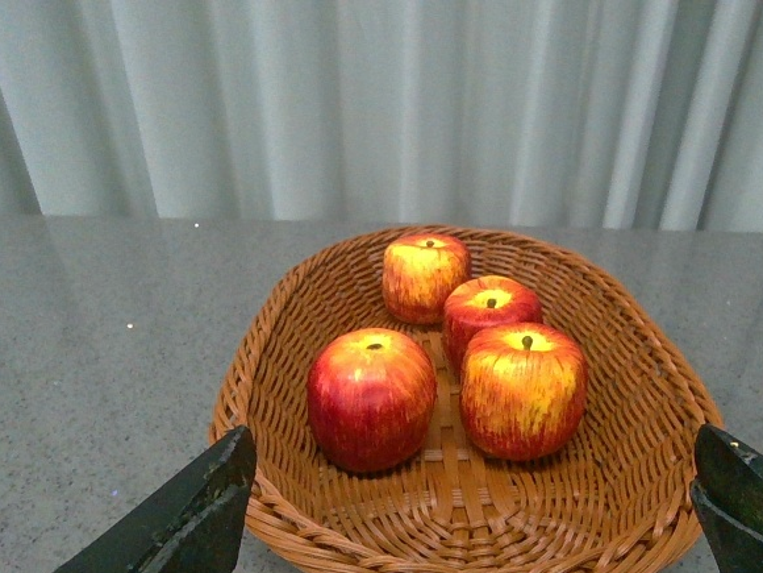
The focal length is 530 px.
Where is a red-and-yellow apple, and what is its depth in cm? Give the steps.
Location: (371, 387)
Endpoints: (371, 328), (371, 470)
Size in pixels = 470 - 328 = 142 px
Real size ≈ 7.4 cm
Distance from the camera = focal length · real size / size in pixels = 530 · 7.4 / 142 = 27.6 cm
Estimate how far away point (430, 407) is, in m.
0.276
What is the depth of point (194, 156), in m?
0.659
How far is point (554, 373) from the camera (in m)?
0.262
